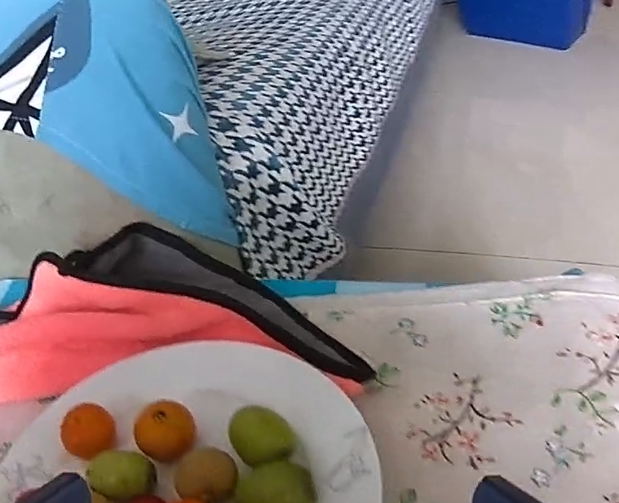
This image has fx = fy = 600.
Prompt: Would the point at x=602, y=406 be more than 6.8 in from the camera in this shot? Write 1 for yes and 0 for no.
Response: 1

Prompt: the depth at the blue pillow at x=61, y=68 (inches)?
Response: approximately 13.6 in

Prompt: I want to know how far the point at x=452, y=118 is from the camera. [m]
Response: approximately 1.253 m

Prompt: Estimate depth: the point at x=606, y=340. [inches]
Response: approximately 12.1 in

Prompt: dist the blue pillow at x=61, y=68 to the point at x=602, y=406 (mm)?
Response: approximately 363 mm

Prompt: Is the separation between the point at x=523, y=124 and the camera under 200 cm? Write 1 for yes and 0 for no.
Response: 1

